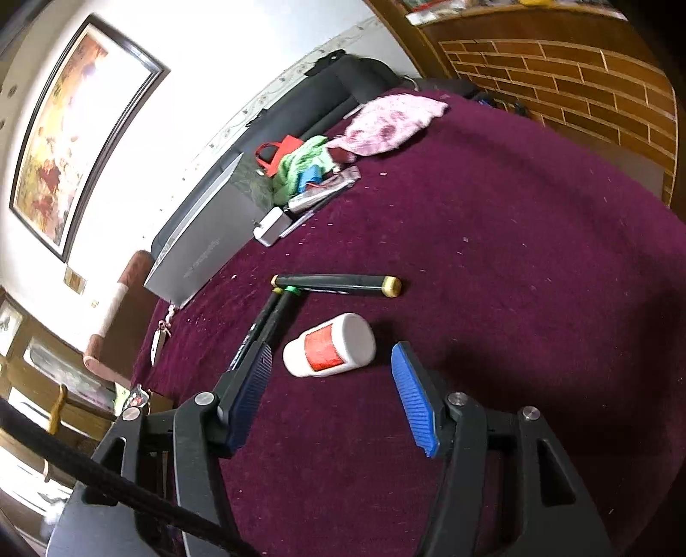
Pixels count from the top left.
nearer item, the bottle located at column 329, row 345 vs pixel column 381, row 220: The bottle located at column 329, row 345
camera range to pixel column 175, row 210: 60.3 in
pixel column 169, row 121 distance from viewpoint: 45.8 in
the maroon cloth located at column 493, row 279 distance to camera: 5.4 in
pixel column 497, row 215 or pixel column 256, row 424 nearer camera: Pixel column 497, row 215
